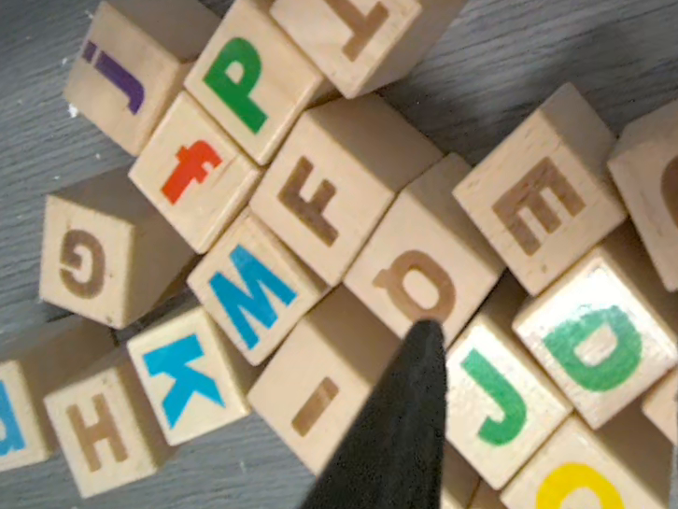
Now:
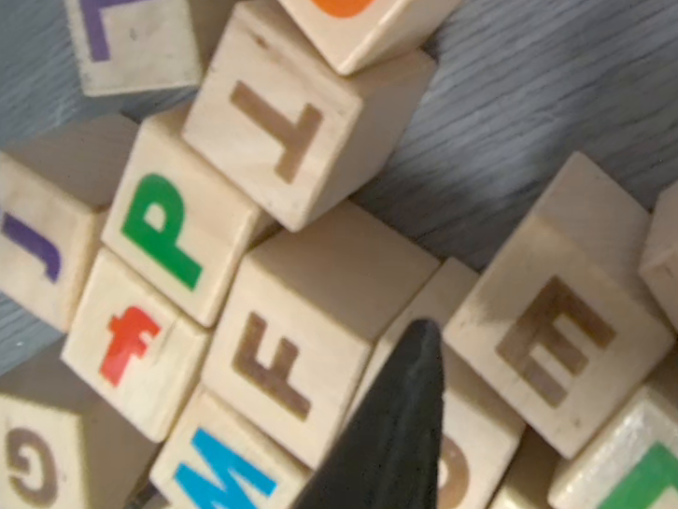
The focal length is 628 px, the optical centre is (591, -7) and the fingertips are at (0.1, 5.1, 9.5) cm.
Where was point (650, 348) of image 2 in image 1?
[607, 220]
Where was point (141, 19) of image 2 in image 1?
out of view
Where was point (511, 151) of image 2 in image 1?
[515, 75]
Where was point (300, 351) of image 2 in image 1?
[336, 191]
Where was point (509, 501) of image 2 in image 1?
[482, 324]
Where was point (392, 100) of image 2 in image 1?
[436, 15]
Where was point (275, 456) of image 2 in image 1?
[299, 273]
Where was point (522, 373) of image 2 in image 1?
[509, 226]
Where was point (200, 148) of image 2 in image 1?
[283, 23]
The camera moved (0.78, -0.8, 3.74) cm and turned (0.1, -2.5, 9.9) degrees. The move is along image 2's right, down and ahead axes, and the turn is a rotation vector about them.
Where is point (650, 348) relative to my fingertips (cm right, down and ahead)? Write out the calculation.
Same point in image 1: (607, 220)
Lens distortion: small
With the camera's turn undone = (607, 220) rotated by (-0.1, 2.5, -9.9) degrees = (673, 213)
Shift in y = 213 - 348 = -135 px
Pixels from centre = 213 - (-7) = 220 px
Depth = (focal length * move down - pixels from centre * move ahead) / shift = (628 * (-0.8) - 220 * 3.74) / (-135) = (-502.4 - 822.8) / (-135) = -1325.2 / (-135) = 9.8 cm
Right of the camera ~ 0.9 cm
Down from the camera ~ 5.2 cm
Offset = (right, down, depth) - fingertips = (0.9, 5.2, 9.8) - (0.1, 5.1, 9.5) = (0.8, 0.1, 0.3) cm
Would closing now pinch that exact spot? yes
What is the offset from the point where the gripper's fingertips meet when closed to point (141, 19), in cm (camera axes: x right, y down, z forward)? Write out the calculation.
Same point in image 1: out of view, so can't triangulate
Depth by eye ~ 11.8 cm
Right of the camera = (x - centre x) * depth / focal length = (141 - 591) * 11.8 / 628 = -8.5 cm
Down from the camera = (y - centre y) * depth / focal length = (19 - (-7)) * 11.8 / 628 = 0.5 cm
Offset = (right, down, depth) - fingertips = (-8.5, 0.5, 11.8) - (0.1, 5.1, 9.5) = (-8.6, -4.6, 2.3) cm
Would closing now pinch that exact spot? no
